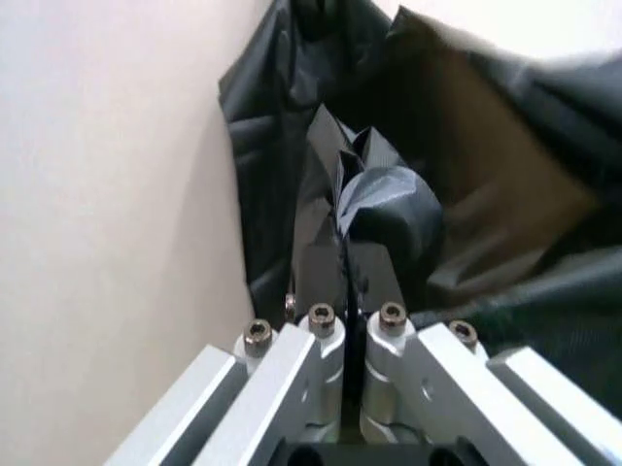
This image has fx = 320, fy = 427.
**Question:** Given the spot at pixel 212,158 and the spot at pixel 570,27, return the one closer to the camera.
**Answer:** spot at pixel 212,158

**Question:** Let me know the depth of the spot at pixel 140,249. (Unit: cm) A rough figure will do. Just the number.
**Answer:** 34

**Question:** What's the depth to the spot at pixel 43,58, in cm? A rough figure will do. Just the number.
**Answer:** 29

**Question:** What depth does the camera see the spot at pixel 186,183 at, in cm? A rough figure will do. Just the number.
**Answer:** 35

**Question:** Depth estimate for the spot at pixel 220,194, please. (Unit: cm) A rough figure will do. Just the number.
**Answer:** 37

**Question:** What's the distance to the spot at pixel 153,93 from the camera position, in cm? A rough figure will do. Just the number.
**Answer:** 33

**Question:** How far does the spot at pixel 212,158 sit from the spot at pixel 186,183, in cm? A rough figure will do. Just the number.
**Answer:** 4

